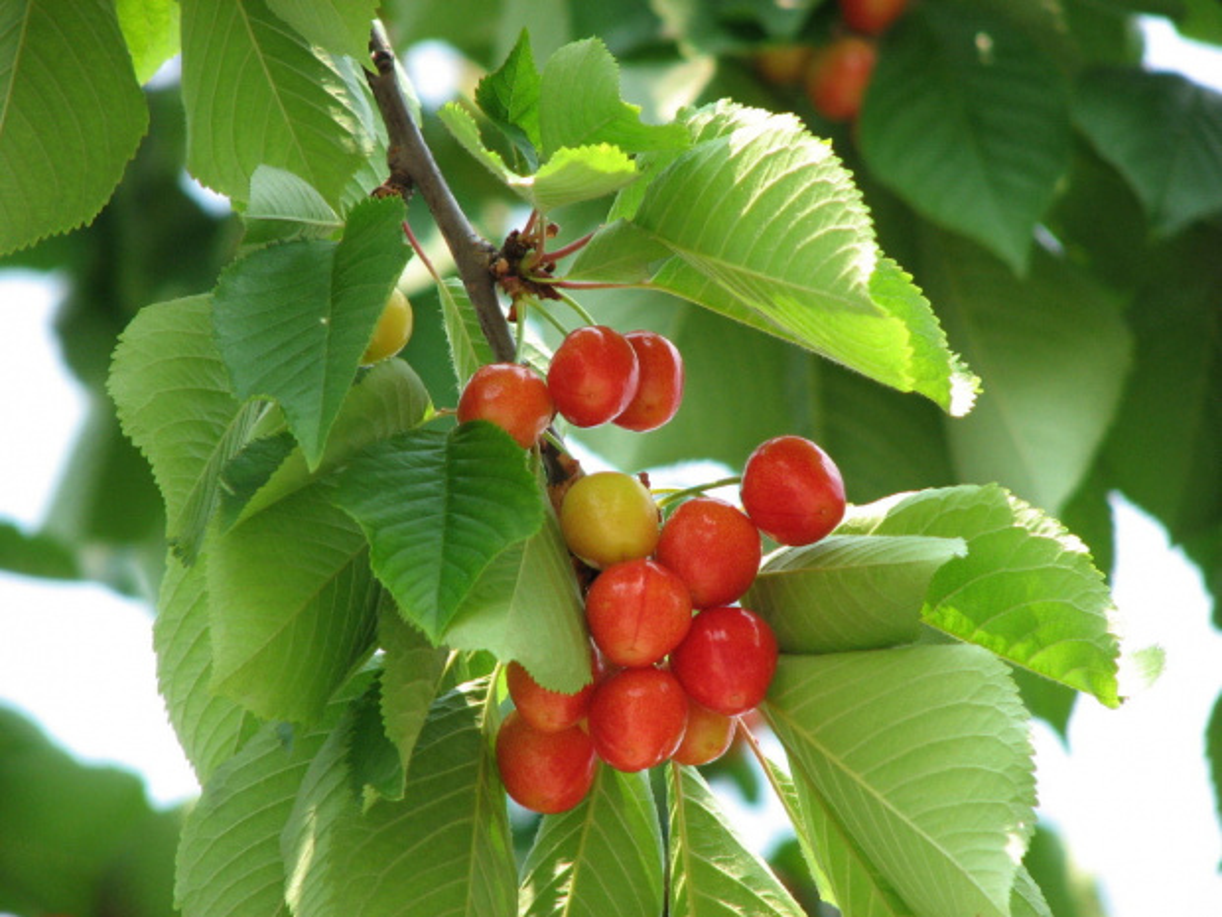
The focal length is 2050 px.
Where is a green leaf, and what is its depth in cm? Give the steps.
Position in the image: (789, 253)
Endpoints: (678, 158), (970, 399)
Size in pixels = sqrt((970 - 678)**2 + (399 - 158)**2) = 379 px
True size ~ 6.9 cm
Depth = focal length * true size / size in pixels = 2050 * 6.9 / 379 = 37.3 cm
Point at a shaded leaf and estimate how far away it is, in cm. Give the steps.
Position in the image: (310, 316)
Endpoints: (263, 395), (385, 198)
Size in pixels = sqrt((385 - 263)**2 + (395 - 198)**2) = 232 px
True size ~ 4.1 cm
Depth = focal length * true size / size in pixels = 2050 * 4.1 / 232 = 36.2 cm
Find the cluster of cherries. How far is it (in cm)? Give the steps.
Position in the image: (647, 574)
Endpoints: (639, 768), (655, 334)
Size in pixels = sqrt((655 - 639)**2 + (768 - 334)**2) = 434 px
True size ~ 8.3 cm
Depth = focal length * true size / size in pixels = 2050 * 8.3 / 434 = 39.2 cm
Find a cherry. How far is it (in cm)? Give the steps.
Position in the image: (710, 551)
Endpoints: (684, 503), (736, 598)
Size in pixels = sqrt((736 - 684)**2 + (598 - 503)**2) = 108 px
True size ~ 2.1 cm
Depth = focal length * true size / size in pixels = 2050 * 2.1 / 108 = 39.9 cm
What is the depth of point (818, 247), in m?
0.36
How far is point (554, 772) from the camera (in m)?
0.39
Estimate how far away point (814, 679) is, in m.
0.39
